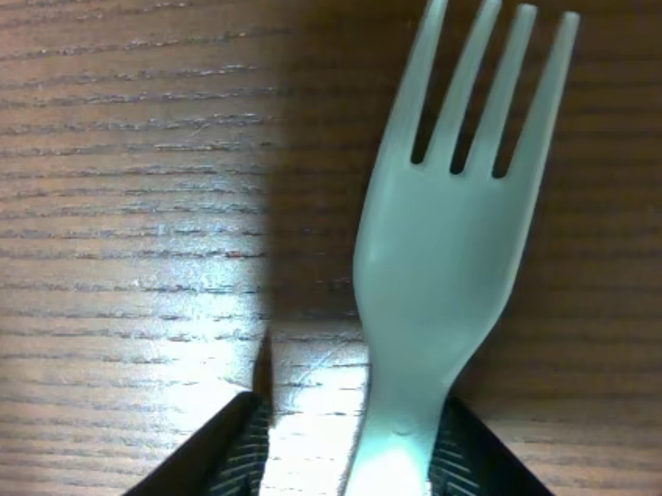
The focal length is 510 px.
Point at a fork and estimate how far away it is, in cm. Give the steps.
Location: (445, 225)
Edges: (355, 246), (512, 284)
Span in the image = sqrt((512 - 355)^2 + (284 - 246)^2) = 162 px
True span ≈ 2.7 cm
Depth = focal length * true span / span in the image = 510 * 2.7 / 162 = 8.5 cm
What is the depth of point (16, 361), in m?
0.10
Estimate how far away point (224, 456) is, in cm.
7.3
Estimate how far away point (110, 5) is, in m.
0.08
